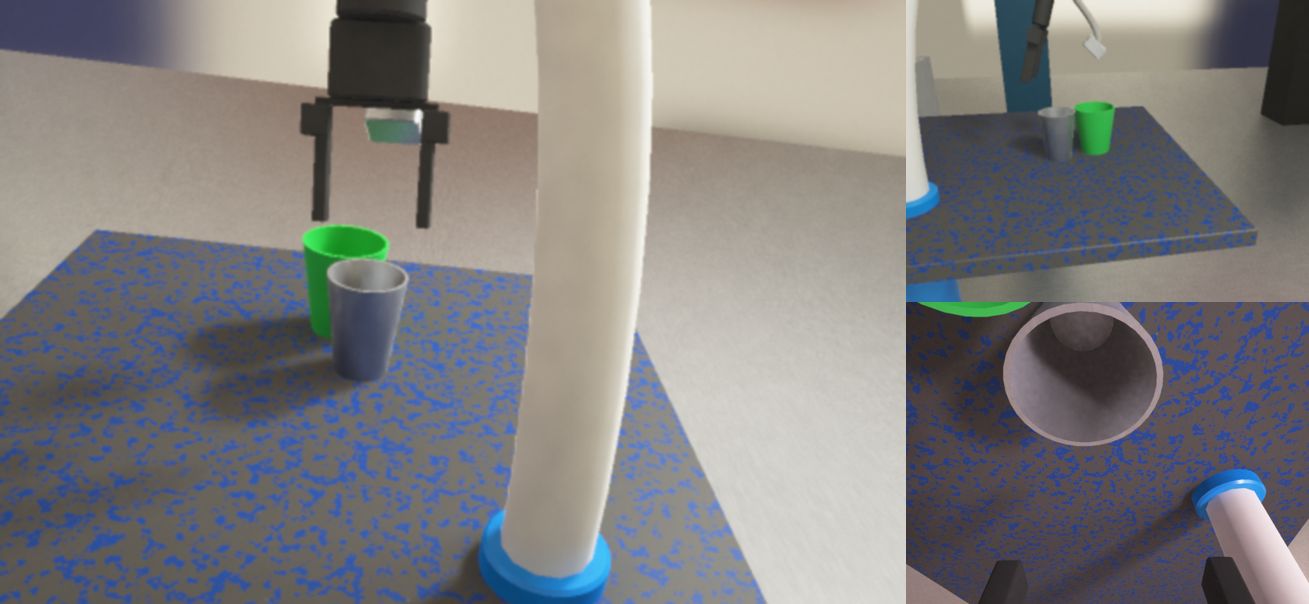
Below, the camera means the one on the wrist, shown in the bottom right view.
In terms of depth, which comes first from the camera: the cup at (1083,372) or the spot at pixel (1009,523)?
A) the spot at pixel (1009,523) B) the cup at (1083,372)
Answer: B
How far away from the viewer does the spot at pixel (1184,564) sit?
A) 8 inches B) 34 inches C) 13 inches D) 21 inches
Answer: D
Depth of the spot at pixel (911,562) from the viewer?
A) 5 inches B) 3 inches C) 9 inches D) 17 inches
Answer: D
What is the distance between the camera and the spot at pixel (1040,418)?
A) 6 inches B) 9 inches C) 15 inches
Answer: A
